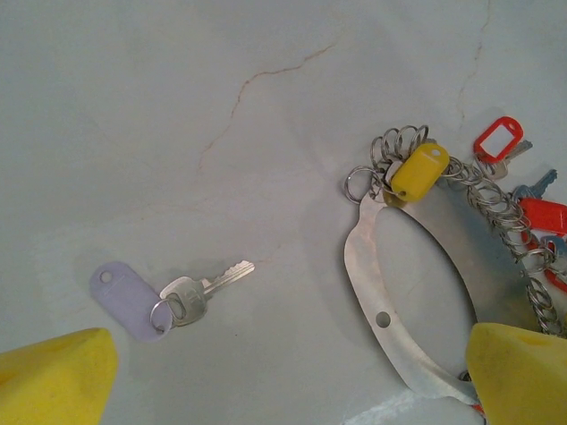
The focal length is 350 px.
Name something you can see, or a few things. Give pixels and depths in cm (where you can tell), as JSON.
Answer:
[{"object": "yellow-tagged key", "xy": [419, 170], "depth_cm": 21.6}, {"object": "keyring", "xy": [382, 294]}, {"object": "pale purple tag", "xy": [131, 299], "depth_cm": 18.3}]

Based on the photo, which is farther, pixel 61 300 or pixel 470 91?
pixel 470 91

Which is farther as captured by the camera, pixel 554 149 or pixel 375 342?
pixel 554 149

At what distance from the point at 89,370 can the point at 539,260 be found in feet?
0.911

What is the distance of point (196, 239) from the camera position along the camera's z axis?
0.645ft

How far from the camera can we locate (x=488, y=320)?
0.747ft

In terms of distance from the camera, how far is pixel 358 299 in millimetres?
211

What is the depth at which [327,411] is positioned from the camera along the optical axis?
19.6cm

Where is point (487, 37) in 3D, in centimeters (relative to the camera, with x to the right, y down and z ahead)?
(16.1, -13.8, 27.3)

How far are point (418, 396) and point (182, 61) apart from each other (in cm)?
24.7

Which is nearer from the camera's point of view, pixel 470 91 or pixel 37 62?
pixel 37 62

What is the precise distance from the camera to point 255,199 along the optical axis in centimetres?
20.8

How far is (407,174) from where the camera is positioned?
0.217 metres

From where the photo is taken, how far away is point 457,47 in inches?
10.40

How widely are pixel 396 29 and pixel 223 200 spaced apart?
0.180 meters

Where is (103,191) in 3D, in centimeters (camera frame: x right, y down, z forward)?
(-9.8, -1.1, 19.0)

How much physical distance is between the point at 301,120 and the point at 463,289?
0.152 m

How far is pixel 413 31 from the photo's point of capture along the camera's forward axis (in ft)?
0.844
